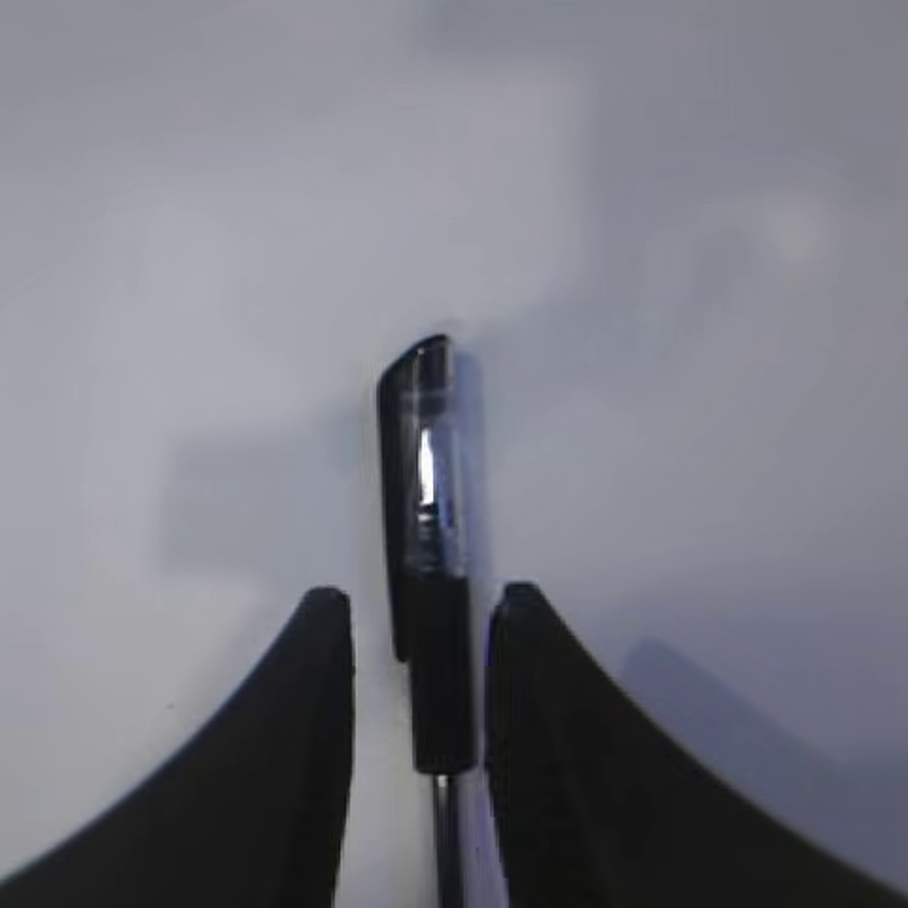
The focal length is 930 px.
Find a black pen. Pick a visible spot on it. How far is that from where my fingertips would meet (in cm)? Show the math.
Where the fingertips would meet: pixel (412, 612), depth ≈ 12.1 cm
Black pen: pixel (415, 392), depth ≈ 15.0 cm
Ahead = object depth - fingertip depth = 15.0 - 12.1 = 2.9 cm
Right of the fingertips ≈ 0.0 cm
Down from the fingertips ≈ -3.0 cm
Straight-line distance = sqrt(ahead^2 + right^2 + down^2) = sqrt(2.9^2 + 0.0^2 + (-3.0)^2) = 4.2 cm
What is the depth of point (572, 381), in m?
0.15
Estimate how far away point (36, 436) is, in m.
0.16
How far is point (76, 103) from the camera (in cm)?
16.2
